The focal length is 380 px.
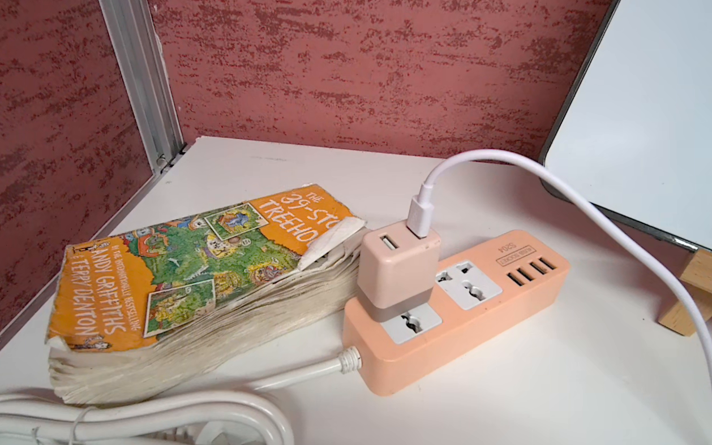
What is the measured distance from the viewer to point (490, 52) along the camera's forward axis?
39.9 cm

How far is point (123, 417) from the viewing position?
168 millimetres

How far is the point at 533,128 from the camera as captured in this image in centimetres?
43.4

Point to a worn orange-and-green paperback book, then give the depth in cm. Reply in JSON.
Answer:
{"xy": [172, 281], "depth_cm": 23.7}

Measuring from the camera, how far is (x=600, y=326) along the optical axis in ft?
0.871

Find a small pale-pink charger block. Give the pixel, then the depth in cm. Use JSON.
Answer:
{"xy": [397, 274], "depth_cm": 19.9}

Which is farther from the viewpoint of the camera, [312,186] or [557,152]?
[312,186]

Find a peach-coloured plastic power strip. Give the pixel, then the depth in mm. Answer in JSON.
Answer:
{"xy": [472, 309], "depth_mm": 230}

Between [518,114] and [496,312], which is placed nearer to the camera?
[496,312]

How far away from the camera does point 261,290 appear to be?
215 mm

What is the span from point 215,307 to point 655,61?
1.032 ft

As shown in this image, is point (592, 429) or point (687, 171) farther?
point (687, 171)

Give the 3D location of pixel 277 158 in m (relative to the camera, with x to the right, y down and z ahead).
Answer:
(-0.088, -0.065, 0.431)

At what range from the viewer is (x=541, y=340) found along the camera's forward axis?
0.828 ft

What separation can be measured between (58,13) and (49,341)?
29.6 cm

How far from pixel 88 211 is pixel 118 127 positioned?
0.095 metres

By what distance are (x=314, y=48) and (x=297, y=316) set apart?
0.291 meters

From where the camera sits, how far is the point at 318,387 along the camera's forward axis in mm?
217

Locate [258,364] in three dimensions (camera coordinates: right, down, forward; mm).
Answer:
(-60, 83, 227)

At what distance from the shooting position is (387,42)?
1.335ft
